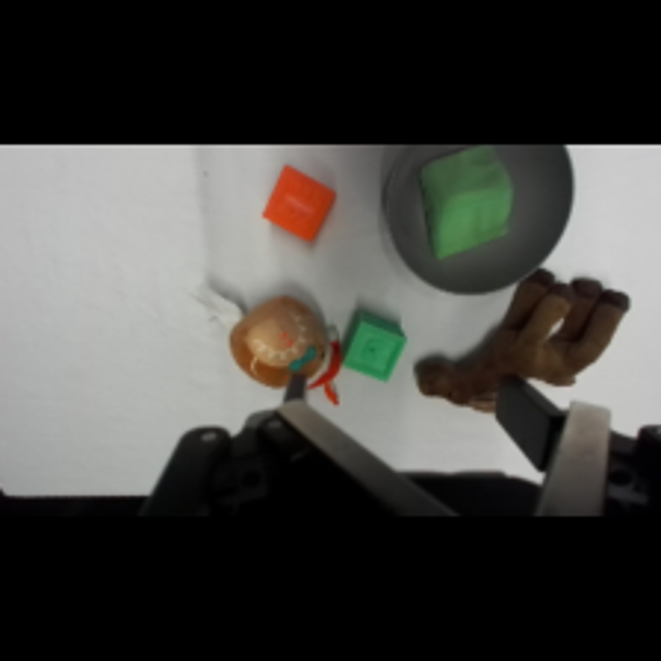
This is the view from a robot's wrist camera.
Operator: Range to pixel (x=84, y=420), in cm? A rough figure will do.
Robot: Roughly 50 centimetres from the viewpoint.
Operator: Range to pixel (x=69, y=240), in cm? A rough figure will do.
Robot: Roughly 42 centimetres from the viewpoint.
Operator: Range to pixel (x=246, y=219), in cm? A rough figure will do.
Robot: Roughly 41 centimetres from the viewpoint.
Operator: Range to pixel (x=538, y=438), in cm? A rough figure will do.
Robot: Roughly 12 centimetres from the viewpoint.
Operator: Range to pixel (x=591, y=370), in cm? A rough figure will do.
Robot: Roughly 46 centimetres from the viewpoint.
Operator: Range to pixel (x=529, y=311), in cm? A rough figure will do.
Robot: Roughly 42 centimetres from the viewpoint.
